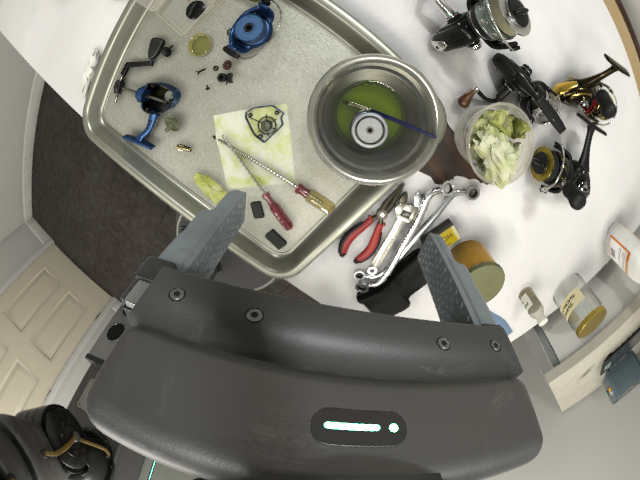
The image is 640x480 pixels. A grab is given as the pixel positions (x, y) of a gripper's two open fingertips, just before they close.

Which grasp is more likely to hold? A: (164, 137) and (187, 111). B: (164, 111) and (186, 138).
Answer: A

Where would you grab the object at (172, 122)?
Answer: [[166, 133], [183, 113]]

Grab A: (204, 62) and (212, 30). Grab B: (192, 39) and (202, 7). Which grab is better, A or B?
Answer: A

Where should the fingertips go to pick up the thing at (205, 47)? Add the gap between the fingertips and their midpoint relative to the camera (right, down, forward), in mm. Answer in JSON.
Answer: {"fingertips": [[194, 65], [209, 26]], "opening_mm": 52, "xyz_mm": [-140, -230, 226]}

